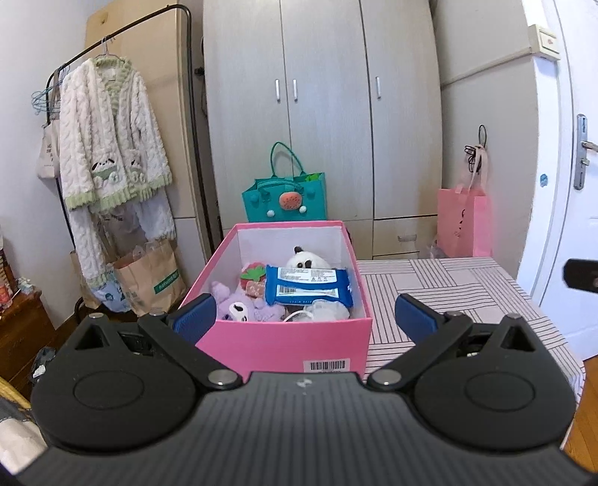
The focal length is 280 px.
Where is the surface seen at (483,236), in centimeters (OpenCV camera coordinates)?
(60.2, 2.1, 79.1)

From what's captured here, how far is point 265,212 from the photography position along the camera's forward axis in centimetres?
104.4

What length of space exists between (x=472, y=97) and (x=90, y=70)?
1499 mm

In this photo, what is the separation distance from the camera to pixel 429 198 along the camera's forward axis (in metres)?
1.231

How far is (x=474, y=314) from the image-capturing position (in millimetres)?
387

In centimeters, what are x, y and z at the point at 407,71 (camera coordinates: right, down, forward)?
(46.4, -70.1, 102.1)

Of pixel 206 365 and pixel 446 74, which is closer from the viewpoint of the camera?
pixel 206 365

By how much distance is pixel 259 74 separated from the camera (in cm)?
103.6

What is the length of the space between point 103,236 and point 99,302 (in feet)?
1.293

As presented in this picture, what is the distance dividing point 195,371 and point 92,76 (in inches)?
48.43

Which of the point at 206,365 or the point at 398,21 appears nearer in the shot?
the point at 206,365

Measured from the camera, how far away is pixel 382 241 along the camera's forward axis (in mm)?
1308

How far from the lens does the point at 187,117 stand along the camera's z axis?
1.213 m

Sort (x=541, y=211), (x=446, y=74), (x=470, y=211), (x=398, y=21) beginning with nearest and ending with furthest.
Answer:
1. (x=541, y=211)
2. (x=470, y=211)
3. (x=398, y=21)
4. (x=446, y=74)

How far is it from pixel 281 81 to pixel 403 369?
1193mm

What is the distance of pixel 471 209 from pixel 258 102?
0.922m

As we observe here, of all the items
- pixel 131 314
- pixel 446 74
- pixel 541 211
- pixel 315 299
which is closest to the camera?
pixel 315 299

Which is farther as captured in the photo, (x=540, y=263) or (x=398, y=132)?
(x=398, y=132)

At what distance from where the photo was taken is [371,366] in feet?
1.052

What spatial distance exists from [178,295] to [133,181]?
0.603 meters

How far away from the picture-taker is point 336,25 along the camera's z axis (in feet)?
3.127

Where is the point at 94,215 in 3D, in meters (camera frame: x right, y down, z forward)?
(-0.853, -0.063, 0.910)

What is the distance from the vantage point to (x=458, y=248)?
3.026ft
